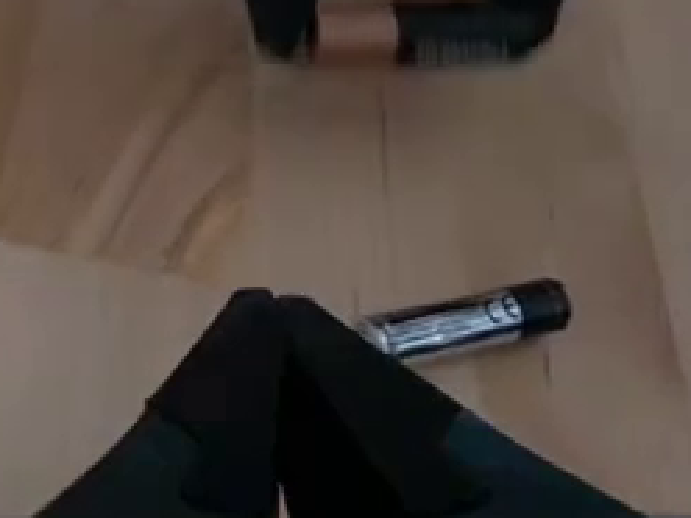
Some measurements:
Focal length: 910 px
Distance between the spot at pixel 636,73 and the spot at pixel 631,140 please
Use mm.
about 23 millimeters
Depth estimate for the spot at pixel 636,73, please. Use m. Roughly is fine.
about 0.24 meters
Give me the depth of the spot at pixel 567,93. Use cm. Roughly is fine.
about 22 centimeters
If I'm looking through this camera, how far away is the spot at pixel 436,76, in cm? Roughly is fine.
about 21 centimeters
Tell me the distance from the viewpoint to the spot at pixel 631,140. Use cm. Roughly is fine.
about 22 centimeters
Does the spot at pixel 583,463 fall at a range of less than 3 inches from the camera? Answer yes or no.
no
